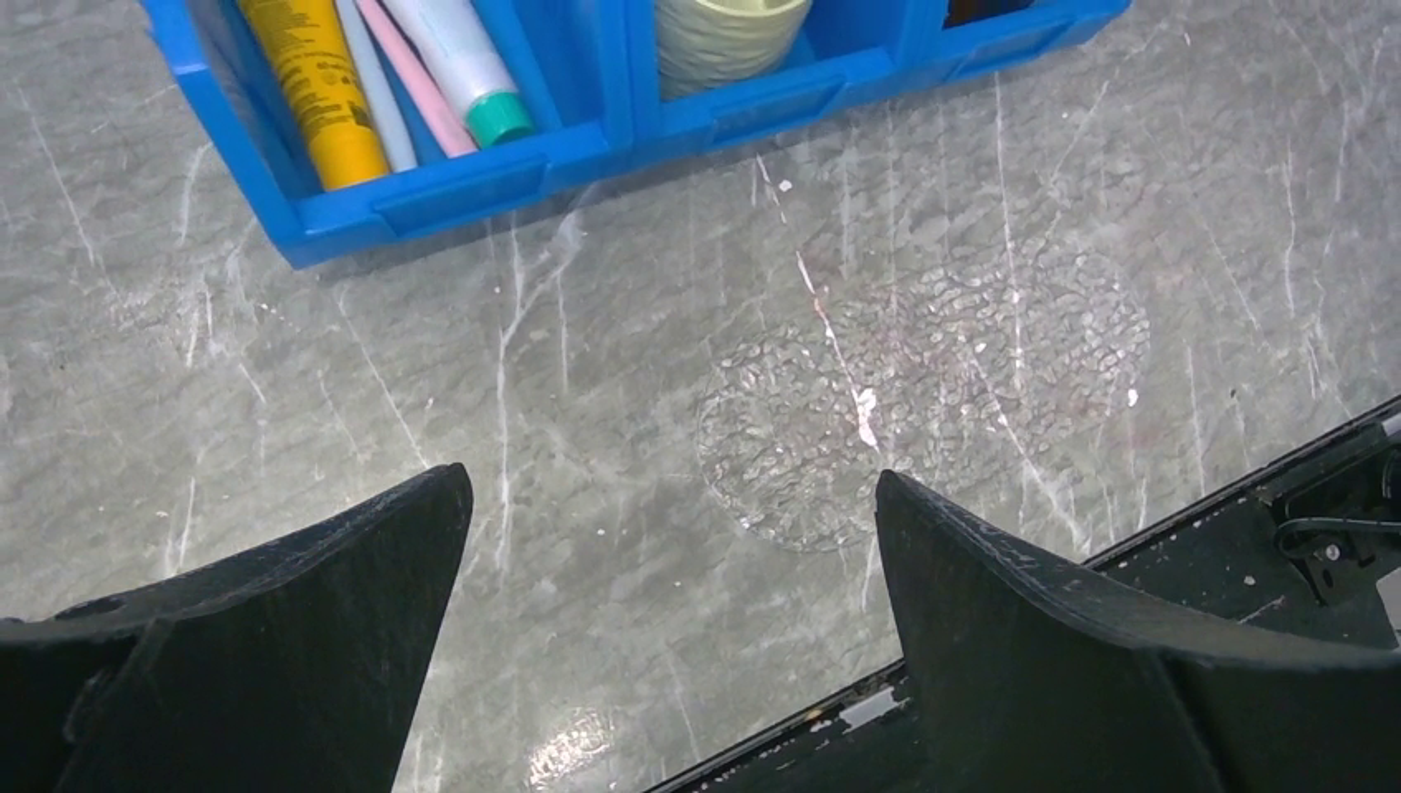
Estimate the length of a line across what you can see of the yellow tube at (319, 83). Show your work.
True span ~ 3.2 cm
Edges: (286, 99), (355, 67)
Span in the image = sqrt((355 - 286)**2 + (99 - 67)**2) = 76 px
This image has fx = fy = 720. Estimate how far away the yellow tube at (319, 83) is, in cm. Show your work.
Depth = focal length * true span / span in the image = 720 * 3.2 / 76 = 30.3 cm
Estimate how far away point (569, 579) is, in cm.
33.1
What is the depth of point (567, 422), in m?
0.342
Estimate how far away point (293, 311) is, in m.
0.320
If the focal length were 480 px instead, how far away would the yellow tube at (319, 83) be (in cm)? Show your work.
Depth = focal length * true span / span in the image = 480 * 3.2 / 76 = 20.2 cm
